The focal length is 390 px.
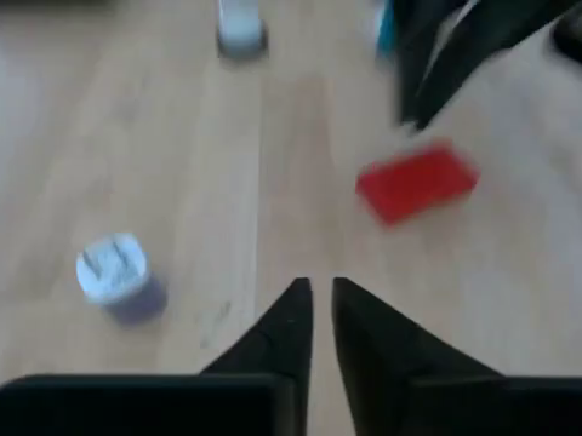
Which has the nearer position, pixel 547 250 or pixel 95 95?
pixel 547 250

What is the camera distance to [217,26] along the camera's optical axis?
349 millimetres

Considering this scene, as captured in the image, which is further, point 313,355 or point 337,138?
point 337,138

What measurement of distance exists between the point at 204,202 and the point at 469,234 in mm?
152

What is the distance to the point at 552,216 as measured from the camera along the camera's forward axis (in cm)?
22.2

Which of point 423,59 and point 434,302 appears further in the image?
point 434,302

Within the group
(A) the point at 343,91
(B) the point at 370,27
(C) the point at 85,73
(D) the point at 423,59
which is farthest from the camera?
(B) the point at 370,27

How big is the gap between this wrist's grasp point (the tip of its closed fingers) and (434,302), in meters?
0.107

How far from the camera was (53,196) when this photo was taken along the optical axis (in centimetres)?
24.1

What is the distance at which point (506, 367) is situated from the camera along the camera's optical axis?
175 mm

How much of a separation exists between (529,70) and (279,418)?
1.122ft

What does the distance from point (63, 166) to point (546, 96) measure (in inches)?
13.26

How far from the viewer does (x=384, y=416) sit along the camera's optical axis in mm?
66

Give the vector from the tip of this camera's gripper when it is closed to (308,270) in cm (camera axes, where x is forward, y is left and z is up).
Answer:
(9.6, -0.2, -0.7)

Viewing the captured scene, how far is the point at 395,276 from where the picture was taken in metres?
0.203

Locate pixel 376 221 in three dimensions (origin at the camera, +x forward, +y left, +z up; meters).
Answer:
(0.223, -0.048, -0.002)

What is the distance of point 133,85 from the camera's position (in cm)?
30.4

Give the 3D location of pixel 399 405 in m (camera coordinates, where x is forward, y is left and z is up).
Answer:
(0.060, -0.017, -0.029)

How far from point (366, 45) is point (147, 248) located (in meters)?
0.240

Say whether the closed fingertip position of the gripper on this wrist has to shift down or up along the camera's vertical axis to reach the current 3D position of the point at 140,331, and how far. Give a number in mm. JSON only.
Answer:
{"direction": "down", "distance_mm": 35}

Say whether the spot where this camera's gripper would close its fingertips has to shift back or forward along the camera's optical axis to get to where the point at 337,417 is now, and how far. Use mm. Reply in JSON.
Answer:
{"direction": "forward", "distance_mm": 55}

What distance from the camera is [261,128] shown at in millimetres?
271

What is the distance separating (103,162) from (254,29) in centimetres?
16.2

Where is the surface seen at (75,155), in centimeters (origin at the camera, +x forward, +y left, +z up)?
(26.1, 14.6, 4.2)

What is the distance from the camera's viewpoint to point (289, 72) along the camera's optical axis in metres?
0.307

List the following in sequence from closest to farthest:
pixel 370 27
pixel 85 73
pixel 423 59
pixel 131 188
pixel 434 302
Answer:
1. pixel 423 59
2. pixel 434 302
3. pixel 131 188
4. pixel 85 73
5. pixel 370 27

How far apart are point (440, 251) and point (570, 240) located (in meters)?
0.070
